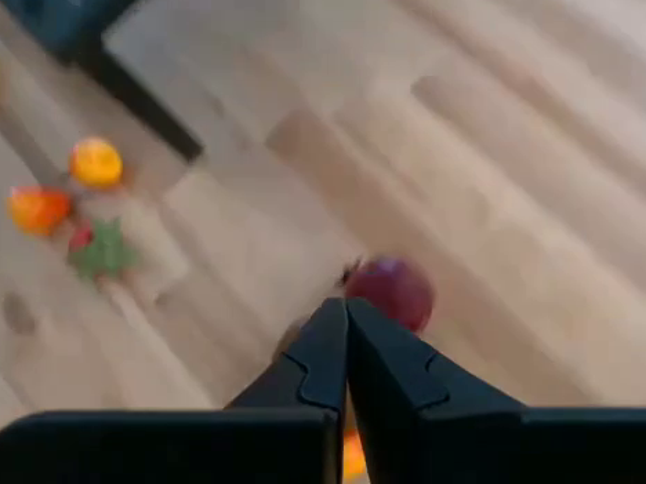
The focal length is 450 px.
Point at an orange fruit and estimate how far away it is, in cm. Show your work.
Position in the image: (95, 160)
Edge pixels: (95, 138), (95, 188)
Apparent size = 188 - 138 = 50 px
True size ≈ 3.2 cm
Depth = focal length × true size / apparent size = 450 × 3.2 / 50 = 28.8 cm
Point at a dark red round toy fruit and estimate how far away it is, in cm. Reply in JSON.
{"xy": [384, 279], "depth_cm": 23.3}
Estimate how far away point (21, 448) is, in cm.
3.5
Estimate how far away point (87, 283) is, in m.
0.295
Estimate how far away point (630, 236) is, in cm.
25.8
